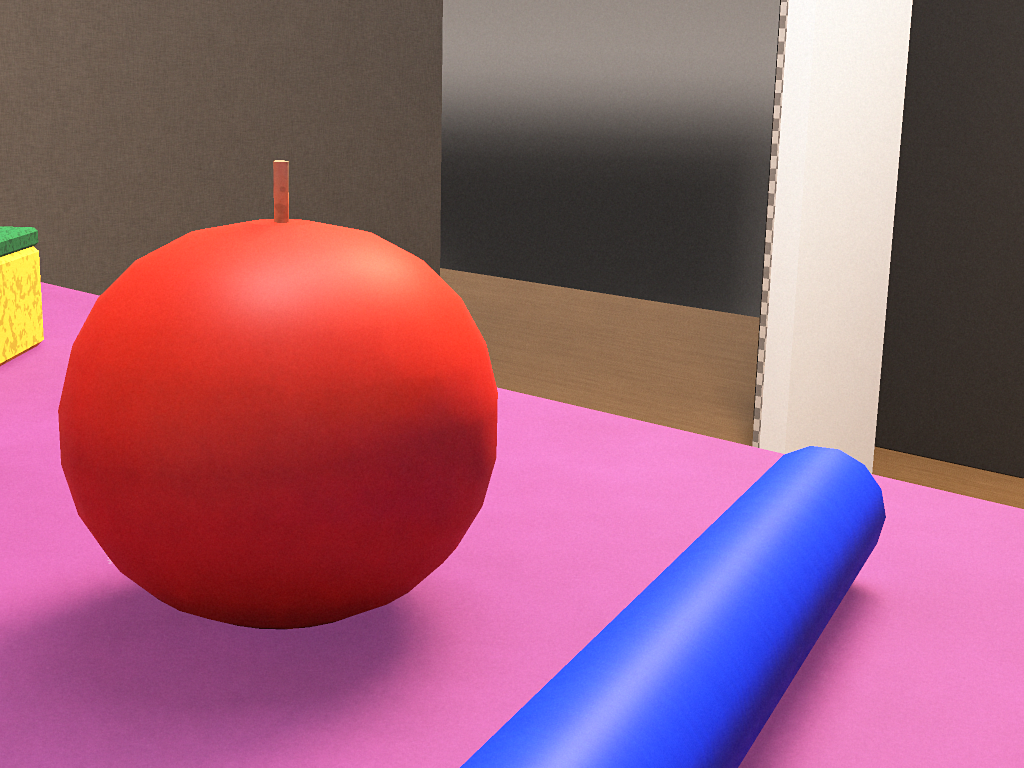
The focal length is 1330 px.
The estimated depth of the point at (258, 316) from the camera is 199 mm.
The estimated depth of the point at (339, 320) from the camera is 202 mm.
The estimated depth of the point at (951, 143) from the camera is 3201 mm.
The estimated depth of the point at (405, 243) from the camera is 5330 mm.
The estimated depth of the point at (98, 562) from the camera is 259 mm.
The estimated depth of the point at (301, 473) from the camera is 197 mm.
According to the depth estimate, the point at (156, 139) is 4107 mm from the camera.
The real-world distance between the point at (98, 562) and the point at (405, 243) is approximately 5118 mm.
